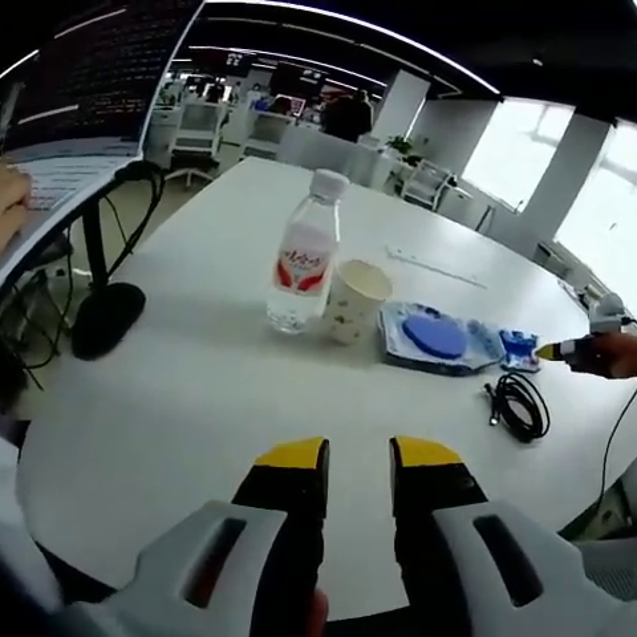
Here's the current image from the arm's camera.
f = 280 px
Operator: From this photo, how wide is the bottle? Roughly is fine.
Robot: I'd estimate 5 cm.
